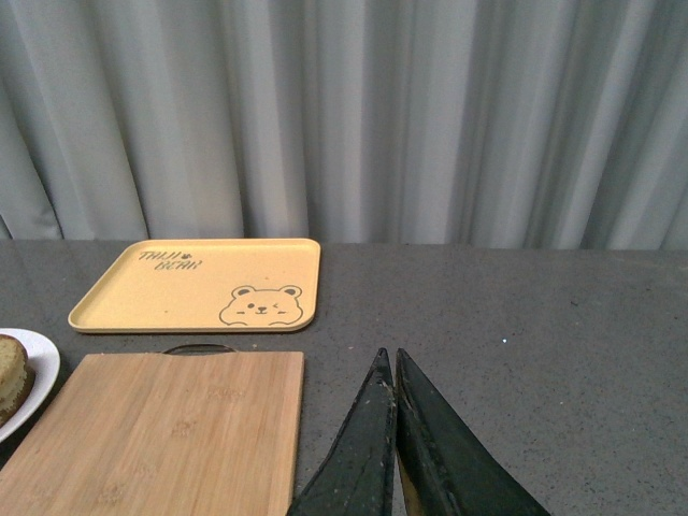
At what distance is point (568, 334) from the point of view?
1.706 ft

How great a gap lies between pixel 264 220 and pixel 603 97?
1.771 ft

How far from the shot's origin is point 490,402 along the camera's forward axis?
0.43 m

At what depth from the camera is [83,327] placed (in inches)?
20.43

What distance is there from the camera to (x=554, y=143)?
658mm

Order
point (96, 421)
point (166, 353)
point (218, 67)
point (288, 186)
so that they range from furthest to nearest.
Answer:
point (288, 186) > point (218, 67) > point (166, 353) > point (96, 421)

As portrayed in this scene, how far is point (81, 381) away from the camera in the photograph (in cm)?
43.8

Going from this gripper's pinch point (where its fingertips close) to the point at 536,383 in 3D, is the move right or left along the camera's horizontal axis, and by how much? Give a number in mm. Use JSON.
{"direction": "right", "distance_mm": 195}

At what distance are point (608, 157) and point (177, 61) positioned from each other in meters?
0.65

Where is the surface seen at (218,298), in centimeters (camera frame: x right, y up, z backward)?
(-17.2, -4.8, -58.5)

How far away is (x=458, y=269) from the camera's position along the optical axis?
660 millimetres

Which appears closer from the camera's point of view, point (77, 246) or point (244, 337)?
point (244, 337)

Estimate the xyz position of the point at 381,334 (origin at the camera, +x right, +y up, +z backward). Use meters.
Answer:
(0.044, -0.087, -0.520)

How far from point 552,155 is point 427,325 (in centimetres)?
35.7

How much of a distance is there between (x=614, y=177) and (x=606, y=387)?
0.39 m

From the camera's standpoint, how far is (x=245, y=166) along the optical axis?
69.3 cm

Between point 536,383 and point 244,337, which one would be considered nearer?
point 536,383

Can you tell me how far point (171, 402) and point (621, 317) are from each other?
54.6 cm

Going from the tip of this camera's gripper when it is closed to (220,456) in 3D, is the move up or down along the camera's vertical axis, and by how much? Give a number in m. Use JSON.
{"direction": "down", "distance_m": 0.141}

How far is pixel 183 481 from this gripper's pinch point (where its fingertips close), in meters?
0.32

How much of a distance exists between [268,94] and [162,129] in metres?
0.17

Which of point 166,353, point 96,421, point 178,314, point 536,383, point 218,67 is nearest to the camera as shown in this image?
point 96,421

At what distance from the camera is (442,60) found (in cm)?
59.4

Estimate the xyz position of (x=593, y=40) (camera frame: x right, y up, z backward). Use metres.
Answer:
(0.343, 0.307, -0.583)

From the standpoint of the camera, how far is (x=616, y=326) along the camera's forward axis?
53.3 cm

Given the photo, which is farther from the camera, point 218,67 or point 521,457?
point 218,67

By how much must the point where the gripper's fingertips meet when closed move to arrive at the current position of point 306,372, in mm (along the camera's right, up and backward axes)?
(-49, -96, -366)
